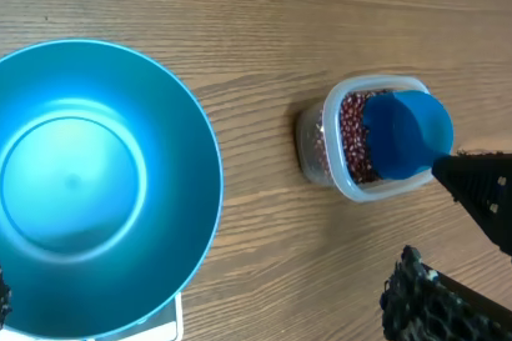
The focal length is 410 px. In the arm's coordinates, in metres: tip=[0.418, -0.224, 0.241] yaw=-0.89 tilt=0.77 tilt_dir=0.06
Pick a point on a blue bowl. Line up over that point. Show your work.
Blue bowl: at (71, 186)
Where the gripper would land: (48, 222)
Gap right in the image ≈ 0.015 m
Gap up in the image ≈ 0.024 m
Image right, in the arm's axes = (cos(yaw), sin(yaw)) = (cos(-0.89), sin(-0.89)) = (0.629, -0.777)
Image up, in the arm's axes = (-sin(yaw), cos(yaw)) = (0.777, 0.629)
Move = gap right × image right + gap up × image up = 0.015 × (0.629, -0.777) + 0.024 × (0.777, 0.629) = (0.028, 0.003) m
New position = tip + move = (0.418, -0.224) + (0.028, 0.003) = (0.446, -0.221) m
Length of the move = √(0.028² + 0.003²) = 0.028 m
Already lined up (within 0.02 m)? 0.028 ≥ 0.02, so no
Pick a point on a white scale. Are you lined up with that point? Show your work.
White scale: at (146, 340)
Where the gripper would land: (48, 222)
Gap right in the image ≈ 0.082 m
Gap up in the image ≈ -0.096 m
Image right, in the arm's axes = (cos(yaw), sin(yaw)) = (cos(-0.89), sin(-0.89)) = (0.629, -0.777)
Image up, in the arm's axes = (-sin(yaw), cos(yaw)) = (0.777, 0.629)
Move = gap right × image right + gap up × image up = 0.082 × (0.629, -0.777) + (-0.096) × (0.777, 0.629) = (-0.023, -0.124) m
New position = tip + move = (0.418, -0.224) + (-0.023, -0.124) = (0.395, -0.348) m
Length of the move = √((-0.023)² + (-0.124)²) = 0.126 m
Lined up (within 0.02 m)? 0.126 ≥ 0.02, so no
